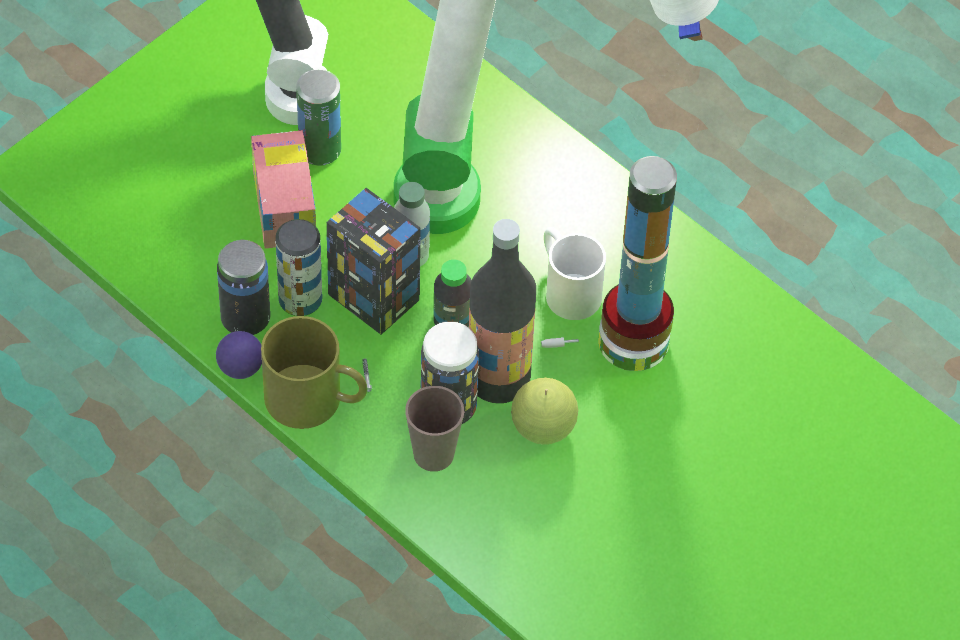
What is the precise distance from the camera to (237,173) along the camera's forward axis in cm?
400.1

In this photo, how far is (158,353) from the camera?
15.505 feet

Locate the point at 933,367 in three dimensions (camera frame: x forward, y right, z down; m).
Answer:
(4.744, 0.668, 0.070)

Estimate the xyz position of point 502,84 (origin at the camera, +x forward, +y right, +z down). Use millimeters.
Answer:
(4089, 29, -299)

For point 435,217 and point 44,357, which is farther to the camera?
point 44,357

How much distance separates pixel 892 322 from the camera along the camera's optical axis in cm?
478.7

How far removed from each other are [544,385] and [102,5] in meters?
1.60

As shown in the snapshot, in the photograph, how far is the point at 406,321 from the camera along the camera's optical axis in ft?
12.74

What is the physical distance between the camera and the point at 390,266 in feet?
12.38

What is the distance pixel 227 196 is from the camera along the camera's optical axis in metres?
3.98

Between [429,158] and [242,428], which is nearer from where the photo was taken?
[429,158]

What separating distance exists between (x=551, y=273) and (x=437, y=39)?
33.1 centimetres

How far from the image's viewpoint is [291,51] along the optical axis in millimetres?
3948

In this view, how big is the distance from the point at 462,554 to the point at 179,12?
164.0 cm

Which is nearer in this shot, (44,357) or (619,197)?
(619,197)

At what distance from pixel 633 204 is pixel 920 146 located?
4.774 ft

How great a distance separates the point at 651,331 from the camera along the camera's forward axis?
3798 mm
